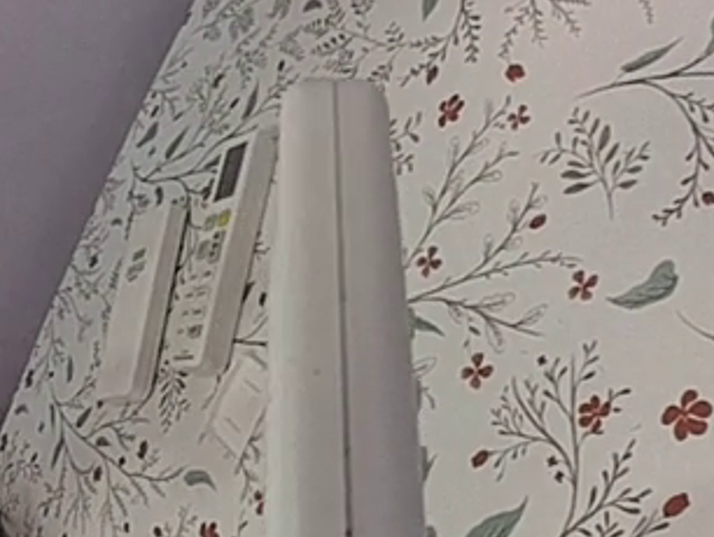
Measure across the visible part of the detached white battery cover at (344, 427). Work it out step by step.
Actual size: about 1.5 cm
Opposite edges: (267, 427), (416, 427)
Apparent size = 416 - 267 = 149 px
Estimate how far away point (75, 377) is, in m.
0.576
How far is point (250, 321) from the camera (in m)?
0.435
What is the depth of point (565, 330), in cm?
28.4
